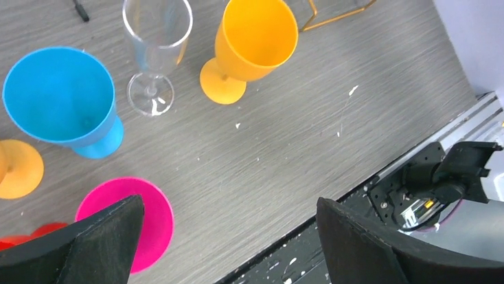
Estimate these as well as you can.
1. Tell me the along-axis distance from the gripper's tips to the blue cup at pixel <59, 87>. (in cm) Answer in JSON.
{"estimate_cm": 17.6}
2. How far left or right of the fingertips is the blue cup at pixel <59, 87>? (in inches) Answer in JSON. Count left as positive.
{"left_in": 6.9}
